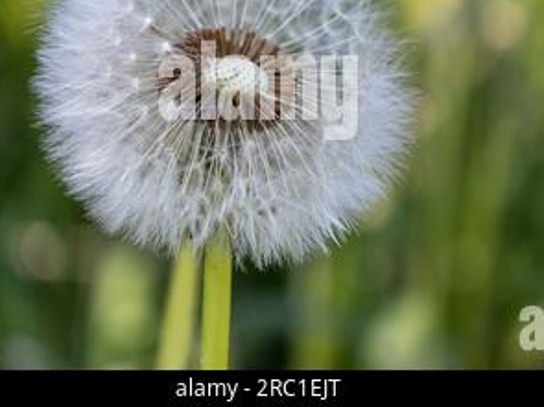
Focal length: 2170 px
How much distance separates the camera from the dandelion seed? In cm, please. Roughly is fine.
~26 centimeters
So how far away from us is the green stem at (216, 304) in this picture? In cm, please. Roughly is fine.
~25 centimeters
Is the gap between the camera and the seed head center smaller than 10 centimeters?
no
